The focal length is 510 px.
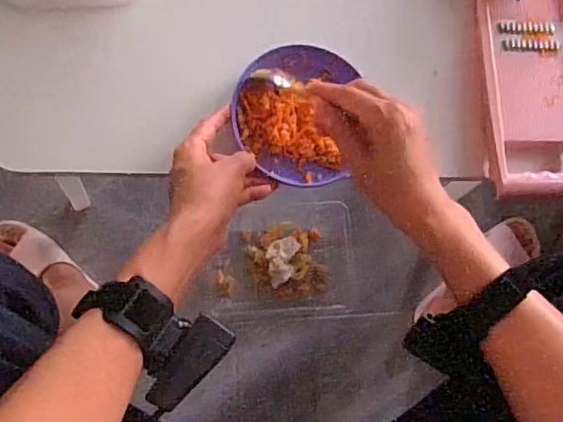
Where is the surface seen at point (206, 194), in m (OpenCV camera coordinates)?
(-0.055, -0.011, 0.373)

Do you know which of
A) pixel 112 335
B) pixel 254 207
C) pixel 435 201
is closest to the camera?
pixel 112 335

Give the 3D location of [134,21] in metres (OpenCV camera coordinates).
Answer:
(-0.144, -0.183, 0.518)

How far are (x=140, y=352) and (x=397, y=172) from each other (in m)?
0.219

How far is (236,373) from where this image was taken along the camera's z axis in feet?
2.348

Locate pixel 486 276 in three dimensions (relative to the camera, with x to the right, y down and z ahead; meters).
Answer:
(0.141, 0.046, 0.345)

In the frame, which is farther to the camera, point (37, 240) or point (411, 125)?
point (37, 240)

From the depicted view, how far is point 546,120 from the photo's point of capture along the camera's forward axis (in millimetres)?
517

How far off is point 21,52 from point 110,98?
0.272ft

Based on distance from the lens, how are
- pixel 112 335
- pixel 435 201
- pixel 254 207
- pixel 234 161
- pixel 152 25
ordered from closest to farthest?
pixel 112 335, pixel 435 201, pixel 234 161, pixel 152 25, pixel 254 207

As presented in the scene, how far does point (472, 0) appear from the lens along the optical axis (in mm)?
546

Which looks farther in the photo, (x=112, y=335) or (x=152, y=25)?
(x=152, y=25)

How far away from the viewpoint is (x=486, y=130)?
1.693 ft

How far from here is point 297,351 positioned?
741 millimetres

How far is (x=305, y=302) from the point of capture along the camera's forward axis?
0.751 meters

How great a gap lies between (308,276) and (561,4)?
0.449 m

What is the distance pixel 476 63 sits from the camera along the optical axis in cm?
52.7

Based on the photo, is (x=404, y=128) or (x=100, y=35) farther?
(x=100, y=35)

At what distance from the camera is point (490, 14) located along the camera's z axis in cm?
54.2

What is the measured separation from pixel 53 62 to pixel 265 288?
405 mm

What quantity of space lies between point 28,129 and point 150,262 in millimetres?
234

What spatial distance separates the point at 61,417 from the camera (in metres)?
0.268

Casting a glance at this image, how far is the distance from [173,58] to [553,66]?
38.8cm
